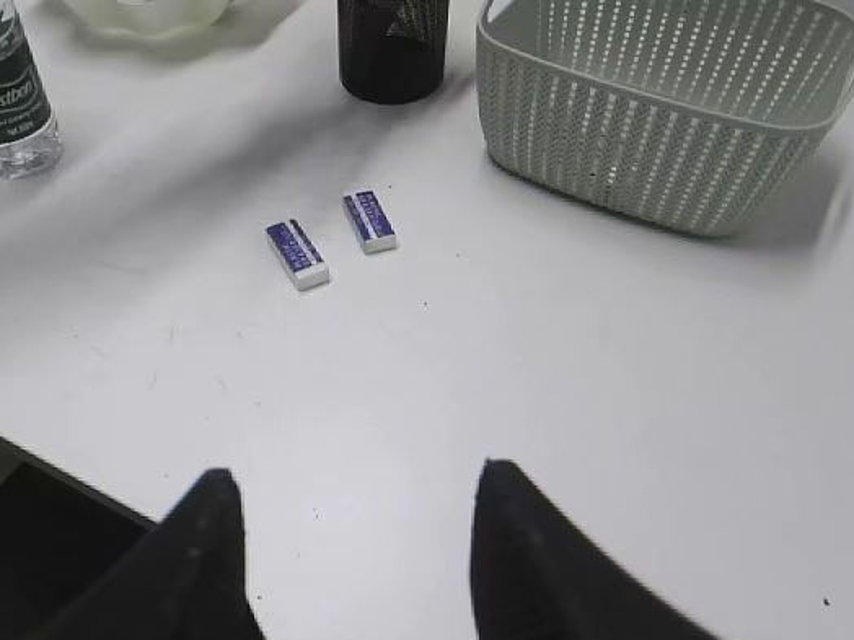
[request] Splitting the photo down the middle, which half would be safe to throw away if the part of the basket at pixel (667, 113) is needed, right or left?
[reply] Left.
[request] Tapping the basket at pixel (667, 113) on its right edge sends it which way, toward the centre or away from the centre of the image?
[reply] Toward the centre.
